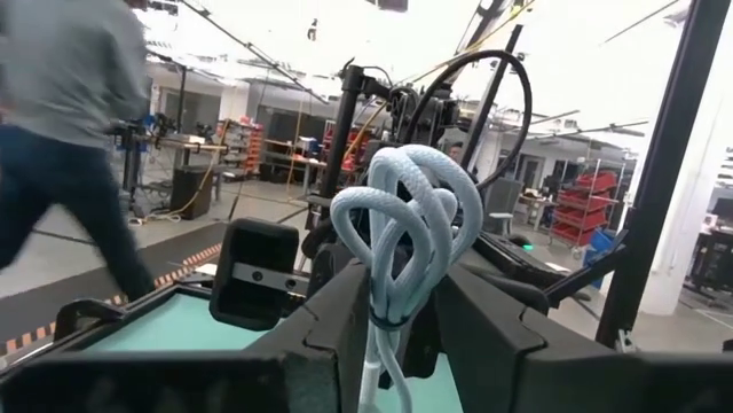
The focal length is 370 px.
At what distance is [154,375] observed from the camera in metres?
0.034

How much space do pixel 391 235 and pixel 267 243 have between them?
148mm

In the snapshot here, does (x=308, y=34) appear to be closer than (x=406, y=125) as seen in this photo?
No

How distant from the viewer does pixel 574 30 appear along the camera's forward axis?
4017mm

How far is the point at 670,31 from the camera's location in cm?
369.7

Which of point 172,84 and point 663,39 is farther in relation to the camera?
point 172,84

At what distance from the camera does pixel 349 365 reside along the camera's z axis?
2.59 inches

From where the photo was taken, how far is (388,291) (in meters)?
0.100

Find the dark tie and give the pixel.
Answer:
(389, 325)

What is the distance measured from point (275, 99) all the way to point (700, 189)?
4847 mm

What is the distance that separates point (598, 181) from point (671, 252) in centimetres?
145.8

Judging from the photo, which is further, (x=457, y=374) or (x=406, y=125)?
(x=406, y=125)

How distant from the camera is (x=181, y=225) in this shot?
376.0 cm

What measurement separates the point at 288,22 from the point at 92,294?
13.024 ft

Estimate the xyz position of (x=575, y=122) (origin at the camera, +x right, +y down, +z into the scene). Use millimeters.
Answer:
(2638, -1125, 4720)

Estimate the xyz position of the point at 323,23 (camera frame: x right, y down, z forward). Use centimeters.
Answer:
(-58.8, -236.6, 468.6)

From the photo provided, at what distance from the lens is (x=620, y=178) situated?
4494 millimetres

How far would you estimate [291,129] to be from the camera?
5.321 m
